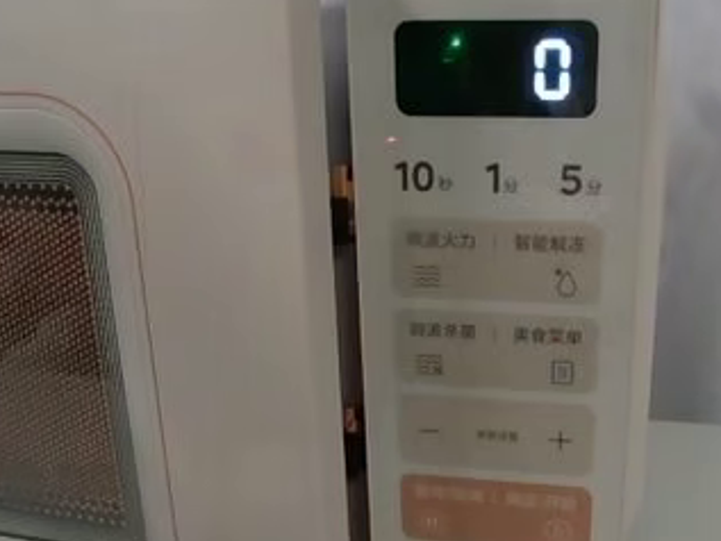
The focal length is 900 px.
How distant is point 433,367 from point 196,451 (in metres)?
0.07

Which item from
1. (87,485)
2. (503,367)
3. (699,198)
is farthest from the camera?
(699,198)

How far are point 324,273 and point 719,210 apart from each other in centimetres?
41.4

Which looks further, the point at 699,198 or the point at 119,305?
the point at 699,198

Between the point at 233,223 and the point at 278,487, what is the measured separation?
0.247 ft

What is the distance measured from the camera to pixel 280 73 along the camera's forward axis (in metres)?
0.21

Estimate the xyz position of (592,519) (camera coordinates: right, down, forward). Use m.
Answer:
(0.069, 0.074, 0.256)

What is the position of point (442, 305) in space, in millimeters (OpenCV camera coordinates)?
(23, 10, 254)

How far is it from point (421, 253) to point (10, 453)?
0.15 metres

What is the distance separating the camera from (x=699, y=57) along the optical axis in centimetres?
55.6

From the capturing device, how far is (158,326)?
0.823 ft

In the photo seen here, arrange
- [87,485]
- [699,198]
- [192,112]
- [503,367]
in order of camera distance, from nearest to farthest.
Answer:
[192,112] → [503,367] → [87,485] → [699,198]

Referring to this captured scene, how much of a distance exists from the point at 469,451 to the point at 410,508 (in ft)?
0.09

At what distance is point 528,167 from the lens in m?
0.24

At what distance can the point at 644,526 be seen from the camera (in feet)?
1.35

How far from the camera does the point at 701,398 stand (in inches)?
23.60

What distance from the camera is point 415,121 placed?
0.24m

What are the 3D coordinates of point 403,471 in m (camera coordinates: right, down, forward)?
(0.013, 0.062, 0.271)

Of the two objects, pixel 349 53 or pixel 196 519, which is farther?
pixel 196 519

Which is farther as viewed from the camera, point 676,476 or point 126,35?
point 676,476

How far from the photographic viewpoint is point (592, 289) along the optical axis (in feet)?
0.79

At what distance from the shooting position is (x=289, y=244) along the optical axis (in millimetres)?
227

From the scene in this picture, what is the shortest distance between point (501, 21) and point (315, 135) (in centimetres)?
5.6
